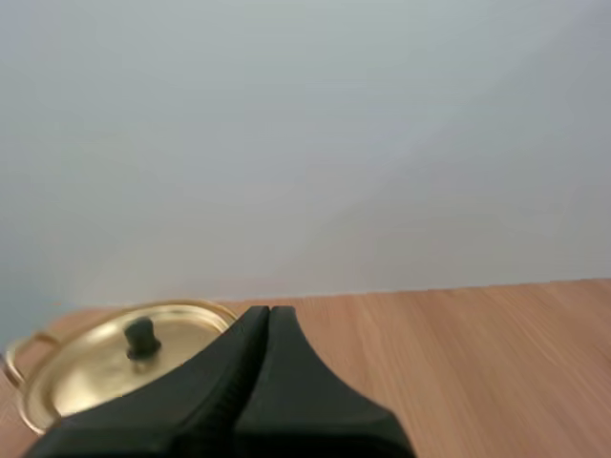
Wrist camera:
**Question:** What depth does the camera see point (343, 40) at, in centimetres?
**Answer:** 41.0 cm.

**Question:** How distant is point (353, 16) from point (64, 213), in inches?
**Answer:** 16.6 in.

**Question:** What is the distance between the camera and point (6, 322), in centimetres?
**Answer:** 51.8 cm.

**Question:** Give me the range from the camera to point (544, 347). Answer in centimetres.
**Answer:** 39.9 cm.

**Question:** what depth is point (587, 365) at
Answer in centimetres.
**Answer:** 37.1 cm.

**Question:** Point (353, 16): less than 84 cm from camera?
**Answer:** Yes.

